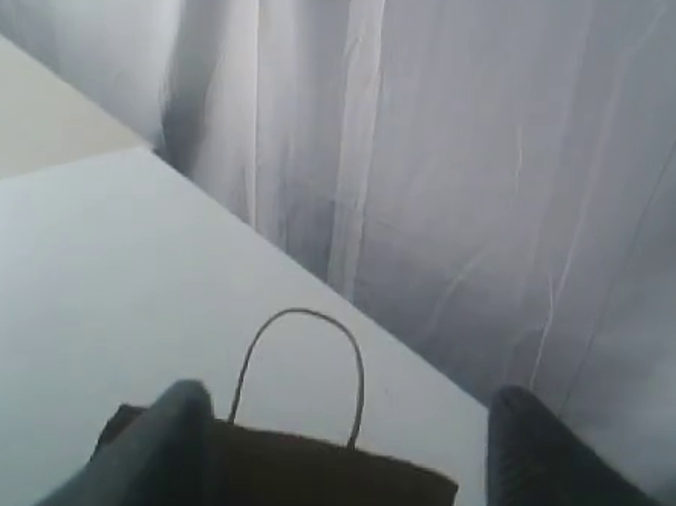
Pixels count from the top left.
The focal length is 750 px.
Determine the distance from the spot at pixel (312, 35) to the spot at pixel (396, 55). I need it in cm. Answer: 17.5cm
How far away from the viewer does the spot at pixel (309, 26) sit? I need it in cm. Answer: 108.3cm
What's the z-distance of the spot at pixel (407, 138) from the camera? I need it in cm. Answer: 99.1cm
